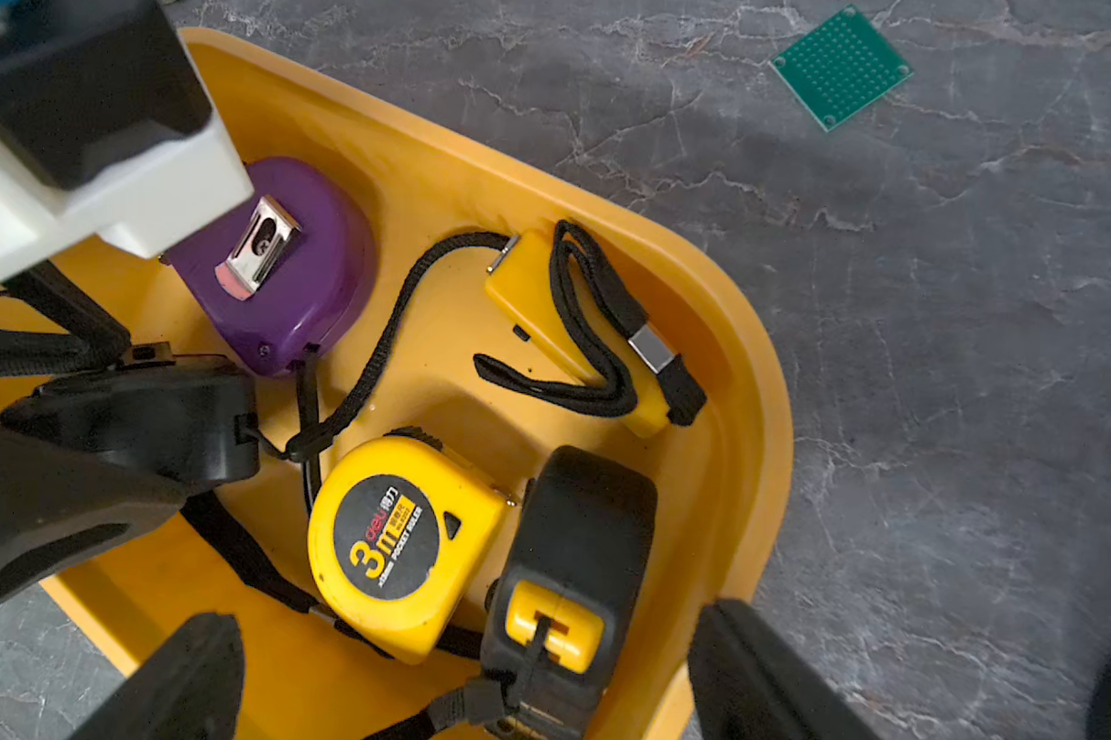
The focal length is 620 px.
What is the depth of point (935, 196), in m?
0.19
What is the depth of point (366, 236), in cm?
23.8
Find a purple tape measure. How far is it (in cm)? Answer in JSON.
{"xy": [282, 270], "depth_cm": 22.2}
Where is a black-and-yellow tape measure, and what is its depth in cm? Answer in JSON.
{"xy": [568, 584], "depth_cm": 14.5}
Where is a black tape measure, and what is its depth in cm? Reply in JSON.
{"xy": [143, 413], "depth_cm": 20.0}
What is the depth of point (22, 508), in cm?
13.7
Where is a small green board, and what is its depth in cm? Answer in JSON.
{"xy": [841, 67], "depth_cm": 20.1}
